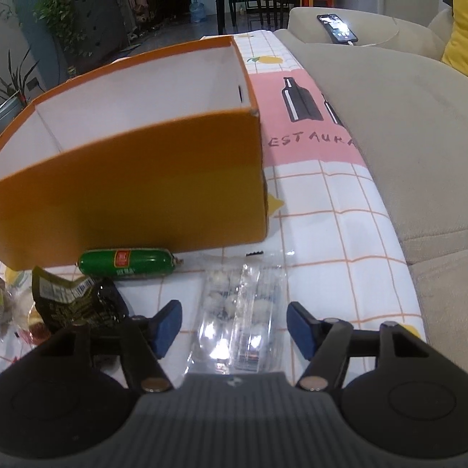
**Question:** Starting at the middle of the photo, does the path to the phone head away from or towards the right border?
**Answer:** towards

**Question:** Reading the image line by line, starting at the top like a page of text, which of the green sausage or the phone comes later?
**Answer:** the green sausage

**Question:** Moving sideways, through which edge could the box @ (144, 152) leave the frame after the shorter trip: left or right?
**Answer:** left

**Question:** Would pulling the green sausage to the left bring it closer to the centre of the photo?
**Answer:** no

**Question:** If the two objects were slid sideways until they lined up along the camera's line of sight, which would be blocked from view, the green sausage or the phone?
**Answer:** the phone

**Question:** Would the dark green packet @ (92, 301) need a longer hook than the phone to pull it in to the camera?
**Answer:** no

